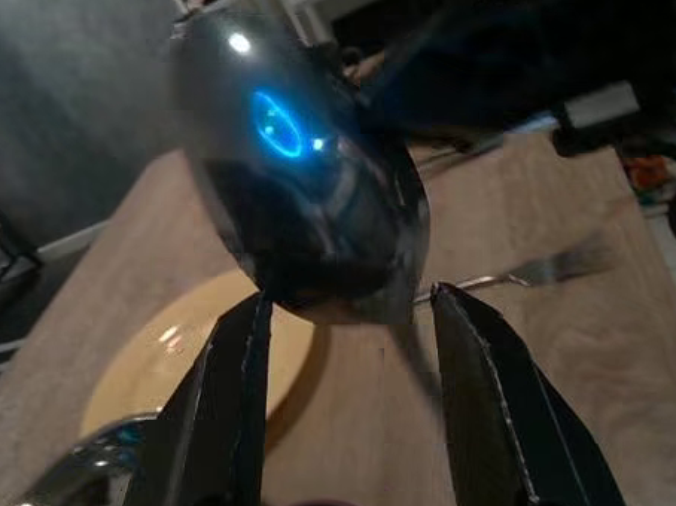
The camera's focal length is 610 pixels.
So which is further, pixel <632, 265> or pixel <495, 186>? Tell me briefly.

Pixel <495, 186>, I'd say.

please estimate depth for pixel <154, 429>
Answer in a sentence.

It's about 76mm away.

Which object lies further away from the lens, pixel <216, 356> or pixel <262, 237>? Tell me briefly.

Pixel <262, 237>, by depth.

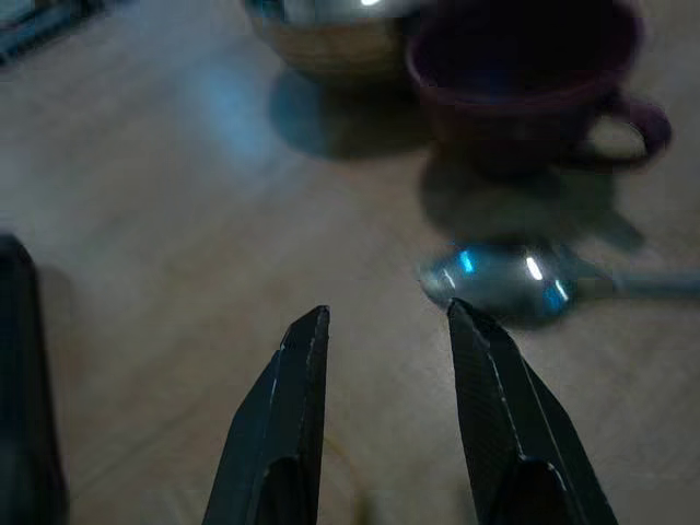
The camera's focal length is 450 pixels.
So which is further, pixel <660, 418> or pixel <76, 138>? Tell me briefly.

Pixel <76, 138>, I'd say.

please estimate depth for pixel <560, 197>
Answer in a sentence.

It's about 214mm away.

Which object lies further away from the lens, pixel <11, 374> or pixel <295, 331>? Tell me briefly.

Pixel <11, 374>, by depth.

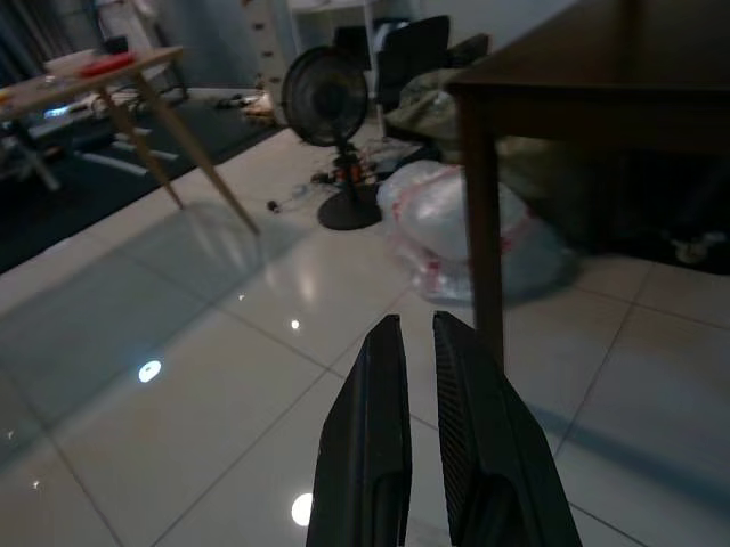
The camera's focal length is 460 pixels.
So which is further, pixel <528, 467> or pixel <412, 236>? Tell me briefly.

Pixel <412, 236>, I'd say.

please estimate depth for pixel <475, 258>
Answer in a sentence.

It's about 724mm away.

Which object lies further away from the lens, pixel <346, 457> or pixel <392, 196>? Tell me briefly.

Pixel <392, 196>, by depth.

